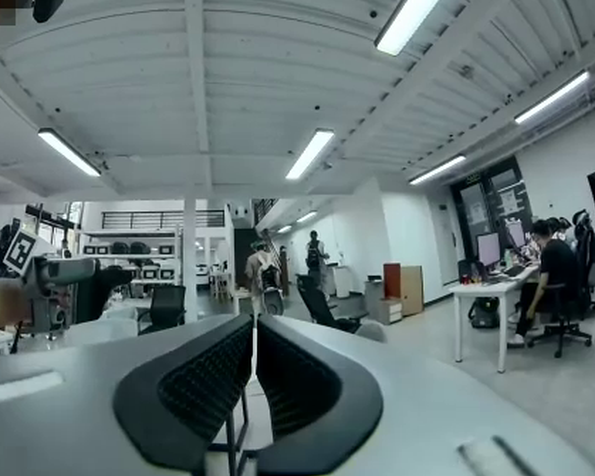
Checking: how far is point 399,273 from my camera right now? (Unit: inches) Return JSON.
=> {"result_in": 156.2}
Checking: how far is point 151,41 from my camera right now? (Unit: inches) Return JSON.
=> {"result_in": 39.5}
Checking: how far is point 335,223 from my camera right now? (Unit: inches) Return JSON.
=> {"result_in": 230.5}
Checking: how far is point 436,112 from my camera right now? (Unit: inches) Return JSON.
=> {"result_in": 99.7}
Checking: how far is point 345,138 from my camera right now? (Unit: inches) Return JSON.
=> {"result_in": 119.6}
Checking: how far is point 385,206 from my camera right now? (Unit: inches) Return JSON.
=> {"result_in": 170.7}
